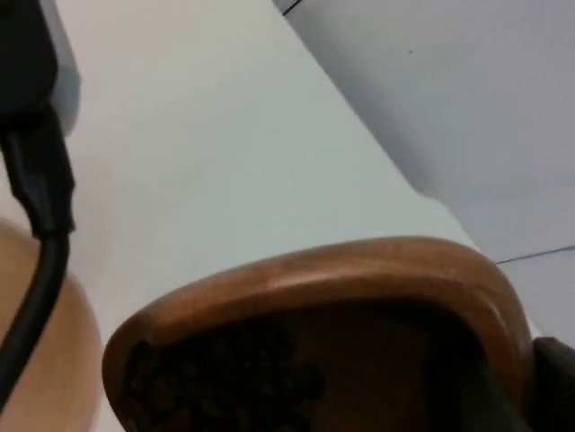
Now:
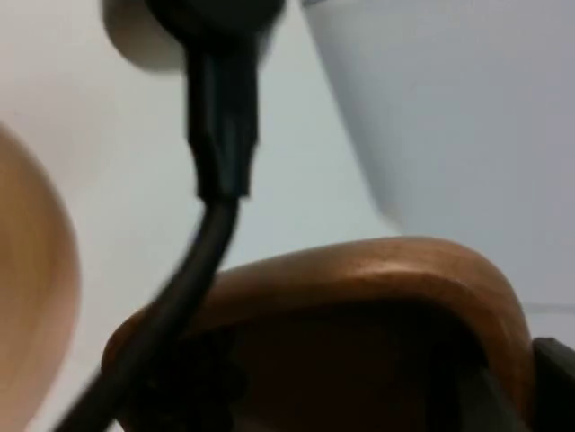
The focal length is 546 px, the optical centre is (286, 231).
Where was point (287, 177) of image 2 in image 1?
[310, 184]
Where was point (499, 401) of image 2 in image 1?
on the gripper
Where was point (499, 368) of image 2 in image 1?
on the gripper
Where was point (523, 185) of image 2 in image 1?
[547, 121]
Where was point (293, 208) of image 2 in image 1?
[323, 211]
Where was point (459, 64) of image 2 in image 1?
[442, 26]
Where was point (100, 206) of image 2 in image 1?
[137, 261]
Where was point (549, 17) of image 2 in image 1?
out of view
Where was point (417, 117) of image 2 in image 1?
[421, 88]
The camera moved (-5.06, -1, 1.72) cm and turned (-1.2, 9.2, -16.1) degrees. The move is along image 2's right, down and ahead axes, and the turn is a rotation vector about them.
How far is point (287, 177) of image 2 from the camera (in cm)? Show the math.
Match in image 1: (310, 184)
Lens distortion: small
Without the rotation = (310, 184) rotated by (1.2, -9.2, 16.1) degrees = (237, 169)
Disparity in x = 237 - 287 = -50 px
Pixels from centre = 237 - 286 = -49 px
Depth = (focal length * move right - pixels from centre * move ahead) / disparity = (546 * (-5.06) - (-49) * 1.72) / (-50) = (-2762.76 - (-84.28)) / (-50) = -2678.48 / (-50) = 53.6 cm
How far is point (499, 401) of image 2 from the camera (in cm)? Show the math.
Match in image 1: it moves with the camera, so can't triangulate
Estimated depth ~ 9.0 cm
